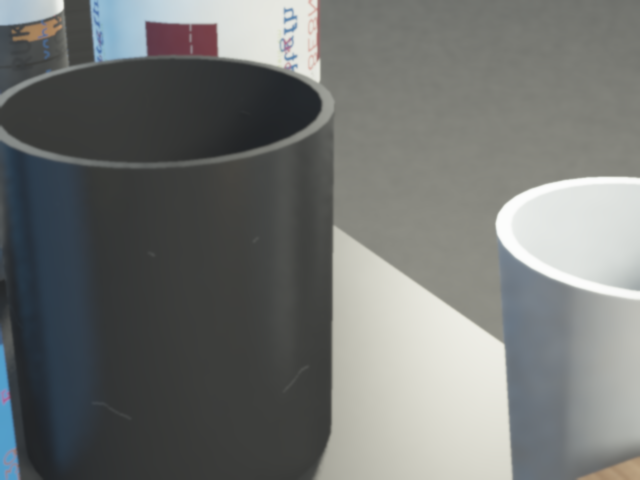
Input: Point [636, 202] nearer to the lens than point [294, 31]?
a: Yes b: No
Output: a: Yes
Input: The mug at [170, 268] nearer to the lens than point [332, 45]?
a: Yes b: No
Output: a: Yes
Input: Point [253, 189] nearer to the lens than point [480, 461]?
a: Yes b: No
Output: a: Yes
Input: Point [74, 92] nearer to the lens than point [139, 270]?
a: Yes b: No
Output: b: No
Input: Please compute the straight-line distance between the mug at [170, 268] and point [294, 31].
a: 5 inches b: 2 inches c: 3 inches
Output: a: 5 inches
